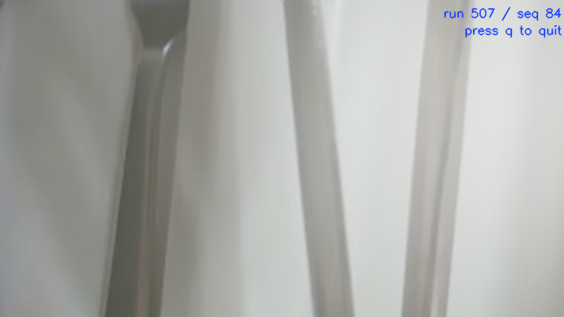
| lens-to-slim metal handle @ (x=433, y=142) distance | 15.2 cm |
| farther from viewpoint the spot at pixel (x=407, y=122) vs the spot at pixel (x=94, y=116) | The spot at pixel (x=94, y=116) |
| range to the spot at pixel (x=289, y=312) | 16.1 cm |
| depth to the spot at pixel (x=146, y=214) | 17.5 cm |
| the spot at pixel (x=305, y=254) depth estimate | 16.0 cm |
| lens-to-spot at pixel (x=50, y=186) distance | 18.2 cm |
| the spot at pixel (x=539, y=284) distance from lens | 14.5 cm |
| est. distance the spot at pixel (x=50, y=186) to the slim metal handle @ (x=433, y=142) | 10.1 cm |
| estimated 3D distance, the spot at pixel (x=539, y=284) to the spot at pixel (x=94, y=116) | 12.0 cm |
